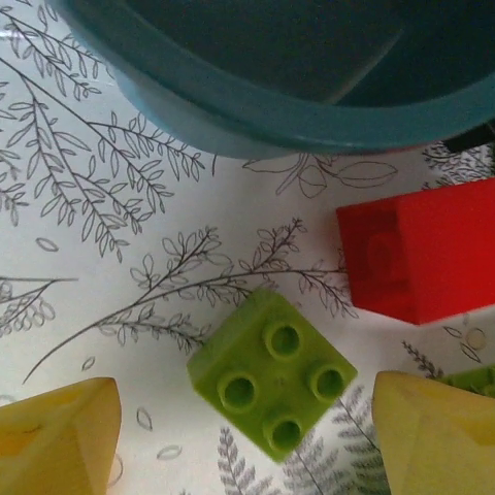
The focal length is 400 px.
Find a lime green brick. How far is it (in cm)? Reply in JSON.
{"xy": [268, 371], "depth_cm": 9.5}
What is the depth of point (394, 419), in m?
0.082
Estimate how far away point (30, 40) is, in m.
0.105
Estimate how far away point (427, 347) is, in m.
0.131
